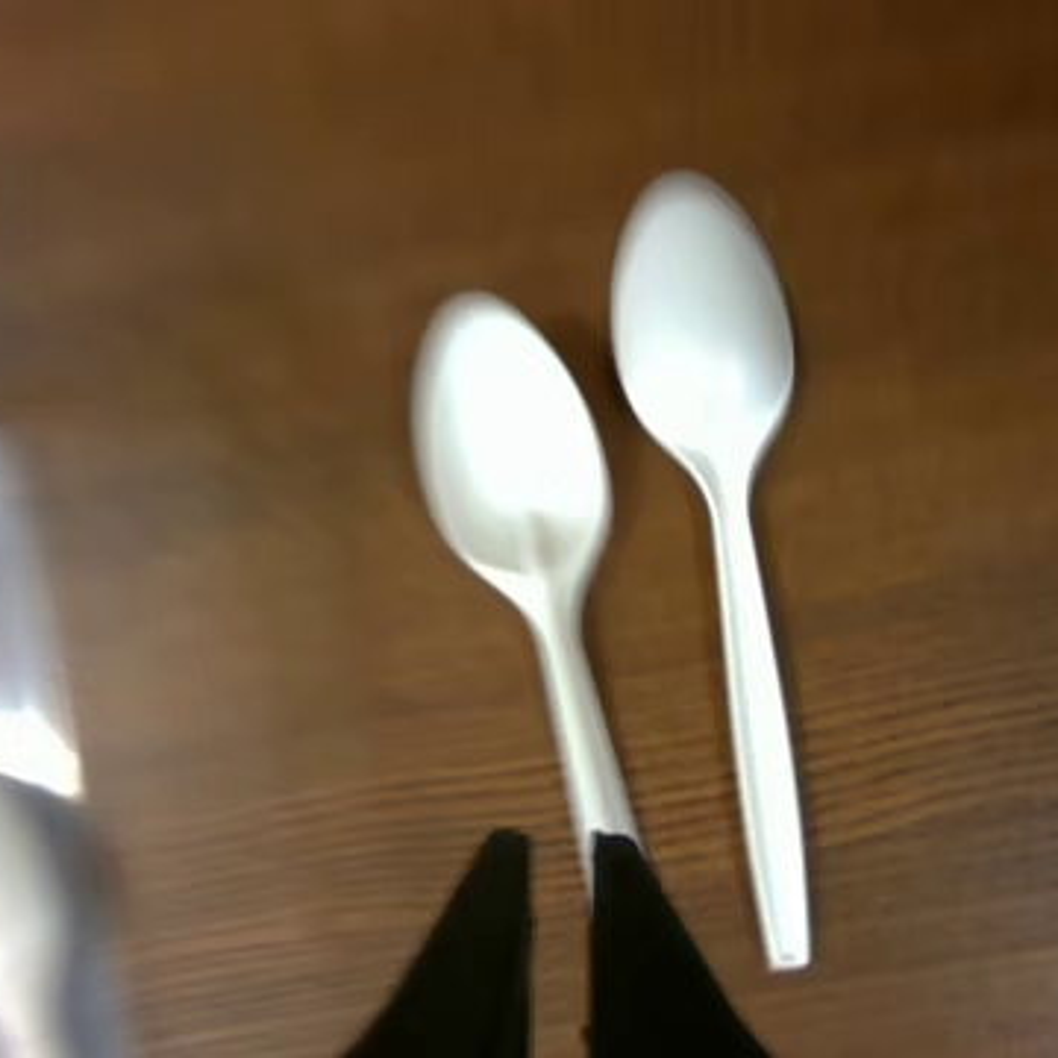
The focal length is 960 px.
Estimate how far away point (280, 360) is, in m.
0.210
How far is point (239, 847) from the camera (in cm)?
20.8
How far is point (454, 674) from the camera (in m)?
0.206
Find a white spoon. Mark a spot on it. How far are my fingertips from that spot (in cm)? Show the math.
Where the fingertips would meet: at (556, 875), depth ≈ 9.5 cm
White spoon: at (700, 318), depth ≈ 19.6 cm
Forward = object depth - fingertip depth = 19.6 - 9.5 = 10.1 cm
Right of the fingertips ≈ 2.9 cm
Down from the fingertips ≈ -7.7 cm
Straight-line distance = √(forward² + right² + down²) = √(10.1² + 2.9² + (-7.7)²) = 13.0 cm
